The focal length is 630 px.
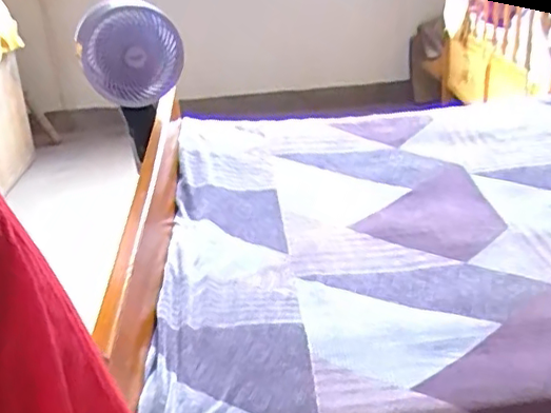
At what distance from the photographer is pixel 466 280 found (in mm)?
1289

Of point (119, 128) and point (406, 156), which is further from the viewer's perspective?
point (119, 128)

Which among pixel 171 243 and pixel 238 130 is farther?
pixel 238 130

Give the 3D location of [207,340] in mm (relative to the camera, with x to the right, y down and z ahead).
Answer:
(-124, 243, 1142)

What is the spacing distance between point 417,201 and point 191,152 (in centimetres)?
63.2

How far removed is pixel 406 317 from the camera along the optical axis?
1.218 m

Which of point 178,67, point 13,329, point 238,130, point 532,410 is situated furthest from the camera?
point 238,130

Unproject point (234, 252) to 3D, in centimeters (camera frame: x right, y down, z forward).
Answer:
(-9.3, 10.3, 142.9)

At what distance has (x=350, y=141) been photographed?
5.643 feet

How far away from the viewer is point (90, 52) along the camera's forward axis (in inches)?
56.66

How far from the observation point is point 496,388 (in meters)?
0.998

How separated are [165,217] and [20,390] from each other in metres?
1.323

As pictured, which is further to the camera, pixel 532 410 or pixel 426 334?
pixel 426 334

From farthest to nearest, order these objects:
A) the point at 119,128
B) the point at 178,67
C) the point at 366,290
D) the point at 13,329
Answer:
the point at 119,128 > the point at 178,67 > the point at 366,290 > the point at 13,329

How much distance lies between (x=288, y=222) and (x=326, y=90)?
137.6 centimetres

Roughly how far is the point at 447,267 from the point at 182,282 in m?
0.548

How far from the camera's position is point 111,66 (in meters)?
1.535

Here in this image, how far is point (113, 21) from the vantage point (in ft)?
4.827

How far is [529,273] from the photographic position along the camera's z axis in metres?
1.346

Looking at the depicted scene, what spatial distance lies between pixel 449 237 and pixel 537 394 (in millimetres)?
474

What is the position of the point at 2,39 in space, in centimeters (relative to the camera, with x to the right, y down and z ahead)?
(-105.6, -64.6, 244.1)

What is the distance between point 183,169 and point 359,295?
626 mm

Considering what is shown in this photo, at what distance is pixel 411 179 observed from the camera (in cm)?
167.6
